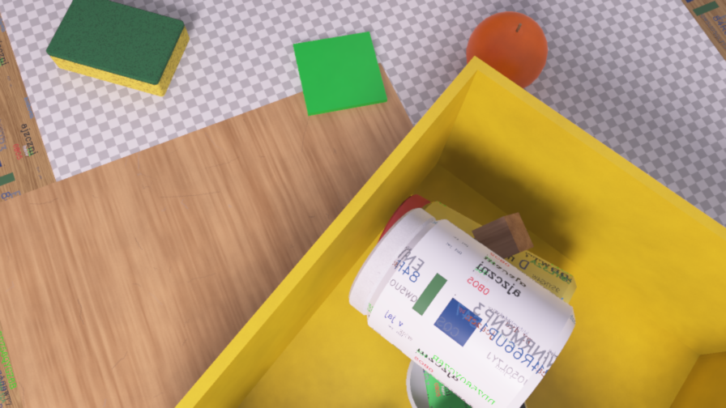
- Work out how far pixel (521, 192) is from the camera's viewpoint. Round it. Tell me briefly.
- About 20 inches.
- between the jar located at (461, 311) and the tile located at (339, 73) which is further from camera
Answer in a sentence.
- The tile is deeper.
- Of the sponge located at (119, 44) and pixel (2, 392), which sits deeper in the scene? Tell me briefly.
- Farther: pixel (2, 392)
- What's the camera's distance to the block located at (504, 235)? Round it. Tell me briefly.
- Roughly 16 inches.
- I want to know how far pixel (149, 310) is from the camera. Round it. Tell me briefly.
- Depth: 20 inches.
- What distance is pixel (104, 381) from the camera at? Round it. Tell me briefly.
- Looks like 19 inches.
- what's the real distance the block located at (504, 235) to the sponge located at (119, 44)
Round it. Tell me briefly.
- roughly 16 inches
